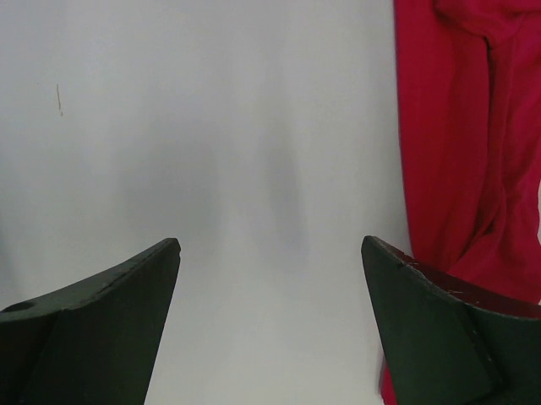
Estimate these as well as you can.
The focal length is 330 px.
**Question:** From this vantage point, how far off is point (x=15, y=196) in millimetres? Digits only.
**Answer:** 260

**Question:** If you stretched a string from point (x=15, y=196) straight to point (x=268, y=87), how long would it be in millimetres? Digits only.
**Answer:** 225

**Question:** Please tell me the depth of point (x=342, y=31) as seen from the camera. (Unit: millimetres) Digits only.
**Answer:** 301

